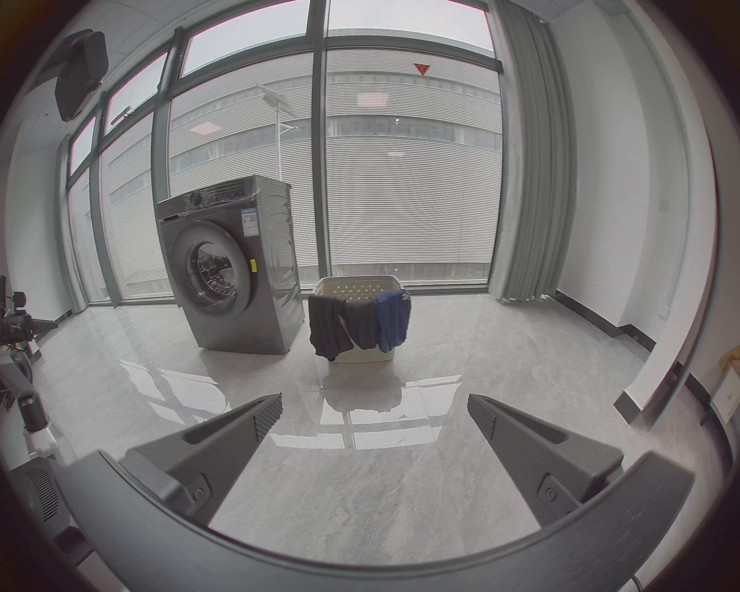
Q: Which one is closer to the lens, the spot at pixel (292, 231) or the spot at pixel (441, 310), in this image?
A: spot at pixel (292, 231)
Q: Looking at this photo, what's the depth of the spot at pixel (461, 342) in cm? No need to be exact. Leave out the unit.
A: 105
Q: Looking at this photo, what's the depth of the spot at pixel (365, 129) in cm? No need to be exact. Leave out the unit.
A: 119
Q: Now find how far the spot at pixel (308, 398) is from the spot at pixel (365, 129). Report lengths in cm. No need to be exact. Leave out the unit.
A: 168
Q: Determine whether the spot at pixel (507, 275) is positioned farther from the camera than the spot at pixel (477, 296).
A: no
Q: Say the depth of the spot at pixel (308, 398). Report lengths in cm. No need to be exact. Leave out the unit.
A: 73
